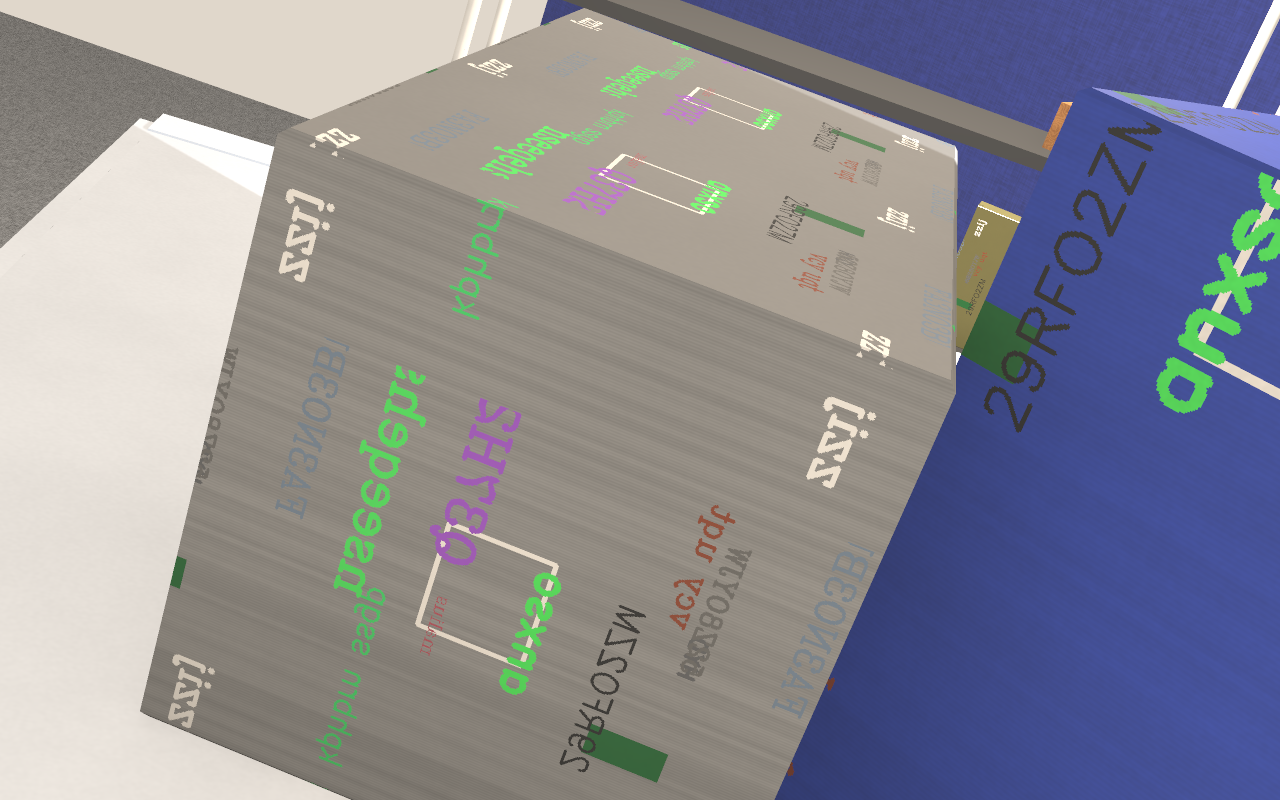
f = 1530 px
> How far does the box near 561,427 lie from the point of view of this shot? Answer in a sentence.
It's about 14.9 centimeters away.
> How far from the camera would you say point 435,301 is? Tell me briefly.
Roughly 14.8 centimeters from the viewpoint.
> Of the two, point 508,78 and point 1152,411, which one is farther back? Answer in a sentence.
That would be point 508,78.
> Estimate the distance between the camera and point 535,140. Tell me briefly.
Roughly 17.0 centimeters from the viewpoint.
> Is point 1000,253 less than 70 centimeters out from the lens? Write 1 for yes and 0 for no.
0
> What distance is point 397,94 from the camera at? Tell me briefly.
Roughly 16.9 centimeters.
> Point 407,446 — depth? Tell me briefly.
Approximately 15.3 centimeters.
